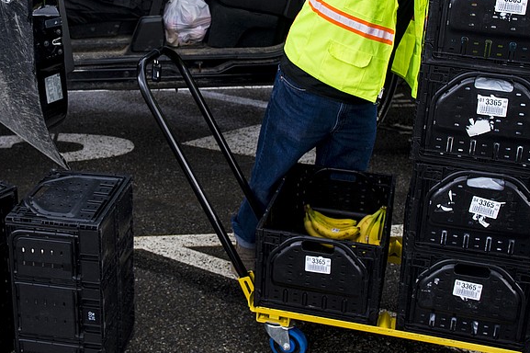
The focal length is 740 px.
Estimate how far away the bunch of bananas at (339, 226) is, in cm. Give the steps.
Edge pixels: (303, 224), (383, 225)
Real span ≈ 30.1 cm
Span in pixels = √((383 - 303)² + (225 - 224)²) = 80 px
Distance = focal length · real span / span in pixels = 740 · 30.1 / 80 = 278.4 cm
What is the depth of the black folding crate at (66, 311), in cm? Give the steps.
Edge pixels: (14, 313), (133, 311)
Real span ≈ 39.2 cm
Span in pixels = √((133 - 14)² + (313 - 311)²) = 119 px
Distance = focal length · real span / span in pixels = 740 · 39.2 / 119 = 243.8 cm
